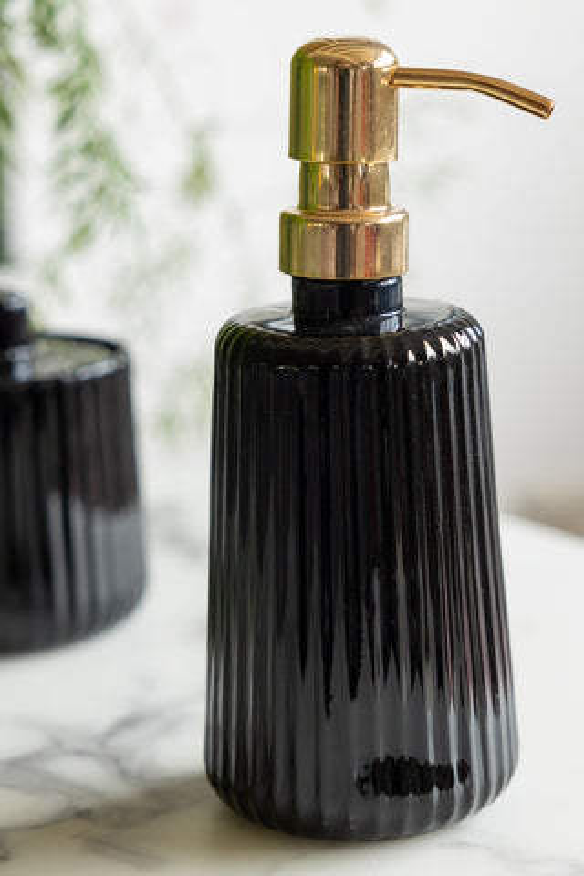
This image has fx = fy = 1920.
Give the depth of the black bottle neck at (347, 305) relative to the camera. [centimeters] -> 45.7 centimeters
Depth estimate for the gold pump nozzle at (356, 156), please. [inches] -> 17.6 inches
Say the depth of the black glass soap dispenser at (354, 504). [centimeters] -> 44.9 centimeters
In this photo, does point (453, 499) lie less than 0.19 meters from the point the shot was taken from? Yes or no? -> No
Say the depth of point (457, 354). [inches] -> 17.9 inches
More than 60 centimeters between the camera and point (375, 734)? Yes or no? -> No
